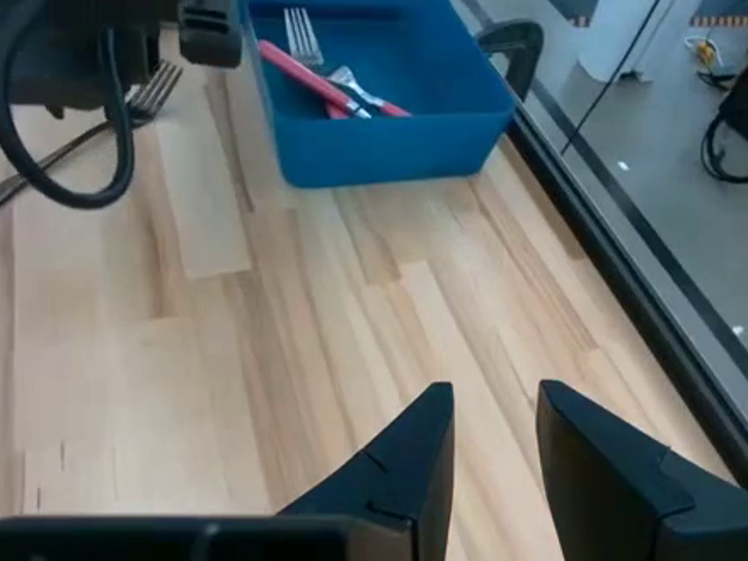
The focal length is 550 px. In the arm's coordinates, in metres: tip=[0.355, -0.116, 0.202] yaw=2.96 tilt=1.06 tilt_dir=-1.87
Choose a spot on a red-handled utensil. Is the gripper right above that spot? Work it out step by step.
Red-handled utensil: at (326, 86)
Spot straight below the gripper: below the picture
Gap right in the picture ≈ -0.086 m
Gap up in the picture ≈ 0.389 m
Picture right, in the arm's axes = (cos(yaw), sin(yaw)) = (cos(2.96), sin(2.96)) = (-0.984, 0.181)
Picture up, in the arm's axes = (-sin(yaw), cos(yaw)) = (-0.181, -0.984)
Move = gap right × picture right + gap up × picture up = -0.086 × (-0.984, 0.181) + 0.389 × (-0.181, -0.984) = (0.014, -0.398) m
New position = tip + move = (0.355, -0.116) + (0.014, -0.398) = (0.369, -0.514) m
Length of the move = √(0.014² + (-0.398)²) = 0.398 m
Lined up (within 0.02 m)? 0.398 ≥ 0.02, so no
